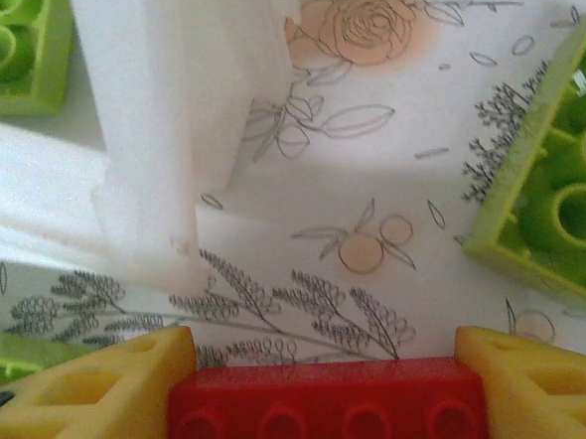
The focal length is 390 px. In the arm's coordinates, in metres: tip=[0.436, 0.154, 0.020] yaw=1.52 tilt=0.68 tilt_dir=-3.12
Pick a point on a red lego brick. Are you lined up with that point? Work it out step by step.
Red lego brick: at (328, 399)
Spot straight below the gripper: (325, 348)
Gap right in the picture ≈ 0.001 m
Gap up in the picture ≈ -0.007 m
Picture right, in the arm's axes = (cos(yaw), sin(yaw)) = (cos(1.52), sin(1.52)) = (0.051, 0.999)
Picture up, in the arm's axes = (-sin(yaw), cos(yaw)) = (-0.999, 0.051)
Move = gap right × picture right + gap up × picture up = 0.001 × (0.051, 0.999) + (-0.007) × (-0.999, 0.051) = (0.007, 0.001) m
Goal = tip + move = (0.436, 0.154) + (0.007, 0.001) = (0.443, 0.155) m
Distance to move = √(0.007² + 0.001²) = 0.007 m
Lined up (within 0.02 m)? 0.007 < 0.02, so yes
